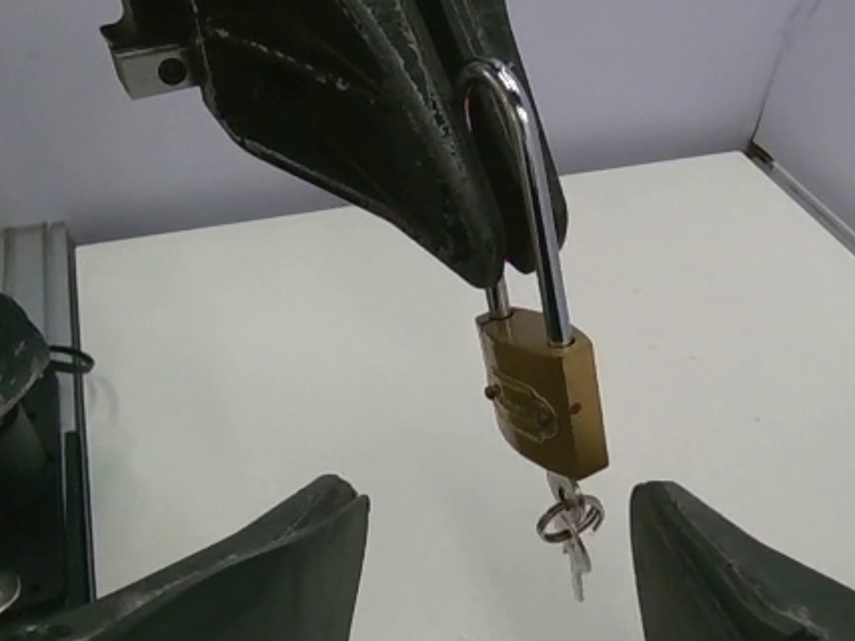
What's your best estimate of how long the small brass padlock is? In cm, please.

around 3.1 cm

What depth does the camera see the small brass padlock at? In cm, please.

Maybe 14.1 cm.

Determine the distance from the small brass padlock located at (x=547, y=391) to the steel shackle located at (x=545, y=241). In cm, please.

I get 2.7 cm.

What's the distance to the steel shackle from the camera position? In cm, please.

Approximately 13.9 cm.

